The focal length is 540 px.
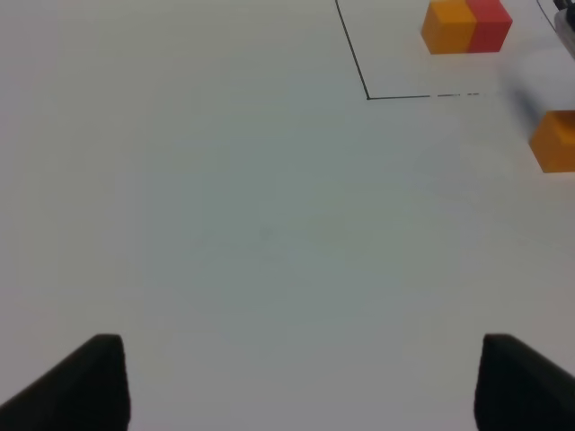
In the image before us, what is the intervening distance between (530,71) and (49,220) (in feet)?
1.57

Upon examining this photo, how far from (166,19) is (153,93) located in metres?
0.12

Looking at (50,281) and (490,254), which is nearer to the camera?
(50,281)

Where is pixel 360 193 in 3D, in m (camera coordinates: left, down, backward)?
(-0.055, -0.020, -0.439)

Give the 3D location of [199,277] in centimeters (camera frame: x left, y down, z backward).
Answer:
(6.4, 4.0, -37.6)

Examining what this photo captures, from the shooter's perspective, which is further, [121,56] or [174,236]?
[121,56]

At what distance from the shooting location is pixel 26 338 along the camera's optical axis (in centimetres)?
33.6

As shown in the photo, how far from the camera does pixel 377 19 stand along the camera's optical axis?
608 millimetres

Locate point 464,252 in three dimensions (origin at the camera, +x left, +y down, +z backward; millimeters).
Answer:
(-128, 25, -408)

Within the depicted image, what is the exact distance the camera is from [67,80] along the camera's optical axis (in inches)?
19.72

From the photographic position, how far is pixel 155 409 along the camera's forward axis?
12.40 inches

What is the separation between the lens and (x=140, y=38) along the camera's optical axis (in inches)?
21.64

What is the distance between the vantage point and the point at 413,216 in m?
0.43

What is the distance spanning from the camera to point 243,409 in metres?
0.32

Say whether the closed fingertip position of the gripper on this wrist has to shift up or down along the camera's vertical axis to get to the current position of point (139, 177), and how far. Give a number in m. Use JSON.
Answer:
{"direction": "up", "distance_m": 0.063}

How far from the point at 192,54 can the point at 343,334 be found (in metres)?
0.33

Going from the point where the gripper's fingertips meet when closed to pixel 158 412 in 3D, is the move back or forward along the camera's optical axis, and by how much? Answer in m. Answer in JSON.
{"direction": "forward", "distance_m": 0.190}

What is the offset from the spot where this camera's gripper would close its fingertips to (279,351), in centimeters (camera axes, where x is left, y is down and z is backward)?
(1.1, 5.4, -22.1)

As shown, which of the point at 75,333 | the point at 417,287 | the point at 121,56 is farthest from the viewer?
the point at 121,56

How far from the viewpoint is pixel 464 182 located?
456 mm

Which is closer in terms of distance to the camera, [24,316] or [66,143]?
[24,316]

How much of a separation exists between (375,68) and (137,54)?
0.23 m

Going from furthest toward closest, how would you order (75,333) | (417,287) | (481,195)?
1. (481,195)
2. (417,287)
3. (75,333)

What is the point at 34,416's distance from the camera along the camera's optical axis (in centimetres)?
9.1

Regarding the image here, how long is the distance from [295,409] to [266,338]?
0.05 meters

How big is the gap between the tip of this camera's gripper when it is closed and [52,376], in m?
0.05

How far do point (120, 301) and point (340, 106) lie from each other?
0.27m
